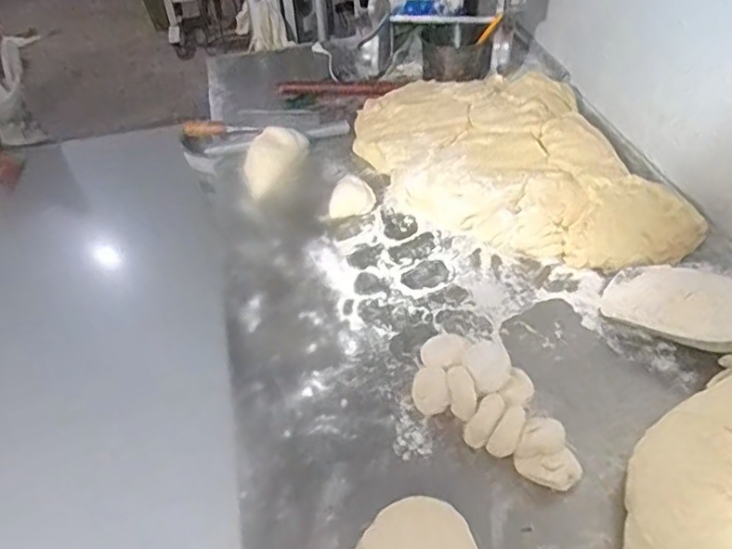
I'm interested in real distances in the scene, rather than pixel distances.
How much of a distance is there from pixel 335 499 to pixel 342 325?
259mm

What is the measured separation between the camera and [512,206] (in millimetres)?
991

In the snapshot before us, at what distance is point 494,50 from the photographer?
1359 millimetres

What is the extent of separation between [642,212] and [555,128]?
0.788 feet

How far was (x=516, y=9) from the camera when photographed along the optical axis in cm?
129.5

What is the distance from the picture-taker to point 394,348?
2.793 ft

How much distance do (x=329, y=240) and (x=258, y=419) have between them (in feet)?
1.142

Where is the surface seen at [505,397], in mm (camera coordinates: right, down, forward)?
(168, 147, 747)

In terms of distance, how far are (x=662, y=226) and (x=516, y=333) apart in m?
0.285

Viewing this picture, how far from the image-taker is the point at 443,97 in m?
1.209

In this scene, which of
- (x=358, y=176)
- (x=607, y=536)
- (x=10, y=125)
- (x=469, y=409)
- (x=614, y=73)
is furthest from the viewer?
(x=10, y=125)

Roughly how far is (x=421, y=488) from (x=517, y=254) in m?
0.422

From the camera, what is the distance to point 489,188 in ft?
3.321

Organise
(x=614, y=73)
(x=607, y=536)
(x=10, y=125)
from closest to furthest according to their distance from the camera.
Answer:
(x=607, y=536), (x=614, y=73), (x=10, y=125)

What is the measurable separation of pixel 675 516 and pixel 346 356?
0.422 metres

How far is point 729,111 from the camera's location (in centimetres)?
99.7

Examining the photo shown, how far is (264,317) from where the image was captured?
91.0 centimetres

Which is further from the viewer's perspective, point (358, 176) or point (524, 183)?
point (358, 176)

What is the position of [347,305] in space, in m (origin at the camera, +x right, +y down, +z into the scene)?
(-0.027, 0.045, 0.915)

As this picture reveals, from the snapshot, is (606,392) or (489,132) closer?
(606,392)

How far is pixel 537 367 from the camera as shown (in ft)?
2.697

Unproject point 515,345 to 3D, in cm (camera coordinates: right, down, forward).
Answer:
(20.4, 9.7, 85.3)

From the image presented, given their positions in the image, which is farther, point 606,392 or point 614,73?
point 614,73
